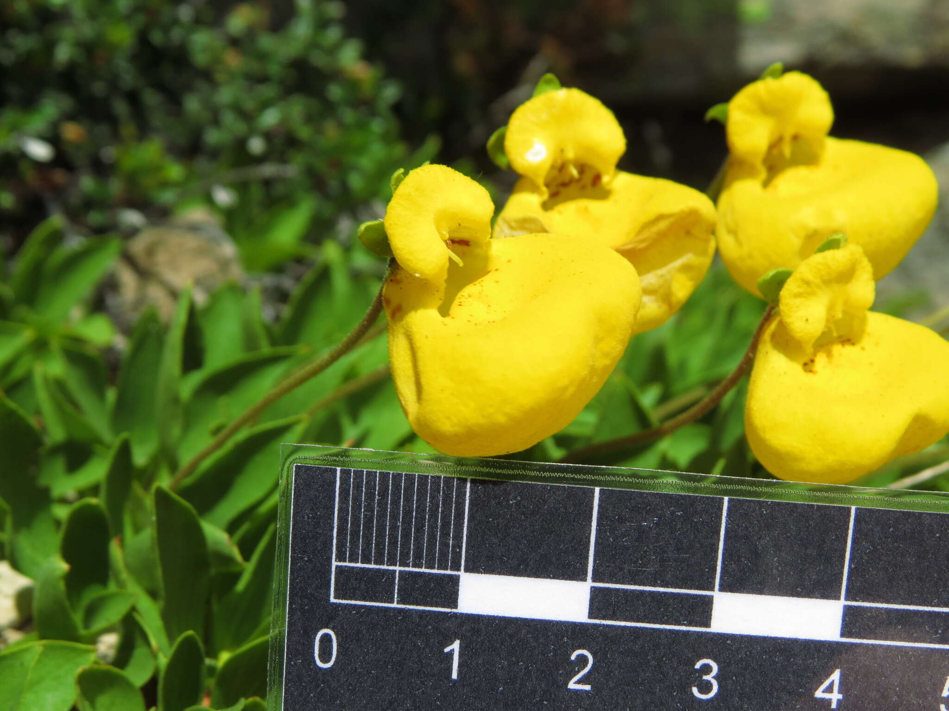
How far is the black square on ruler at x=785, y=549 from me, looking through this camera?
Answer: 8.8 centimetres
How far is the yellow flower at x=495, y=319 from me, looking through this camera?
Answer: 8.3 centimetres
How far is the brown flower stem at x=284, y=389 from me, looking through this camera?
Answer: 9.9 centimetres
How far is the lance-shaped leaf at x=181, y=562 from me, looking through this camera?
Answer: 9.8 centimetres
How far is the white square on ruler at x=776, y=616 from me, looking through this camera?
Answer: 8.8 centimetres
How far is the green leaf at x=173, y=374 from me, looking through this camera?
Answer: 11.2 centimetres
